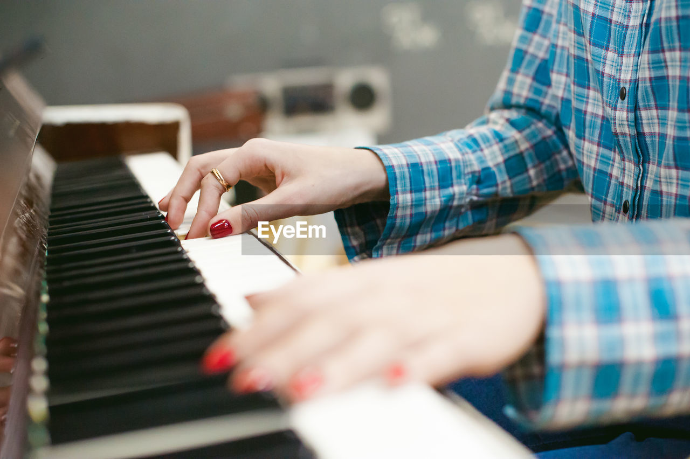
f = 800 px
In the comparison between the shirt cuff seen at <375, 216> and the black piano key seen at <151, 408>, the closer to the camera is the black piano key.
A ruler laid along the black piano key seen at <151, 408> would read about nine centimetres.
